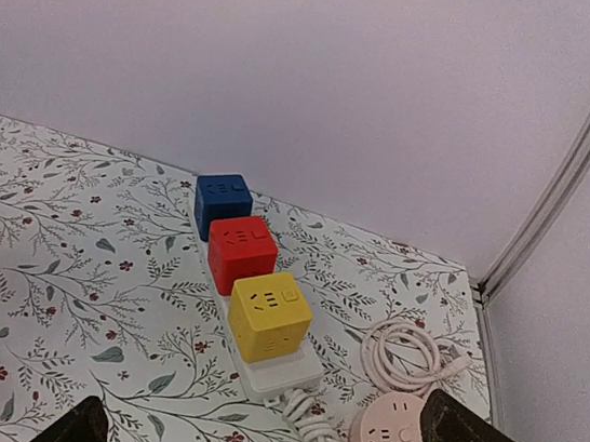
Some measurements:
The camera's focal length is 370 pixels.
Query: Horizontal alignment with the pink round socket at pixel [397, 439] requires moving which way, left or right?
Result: right
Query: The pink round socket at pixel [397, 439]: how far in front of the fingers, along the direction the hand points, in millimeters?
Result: 124 millimeters
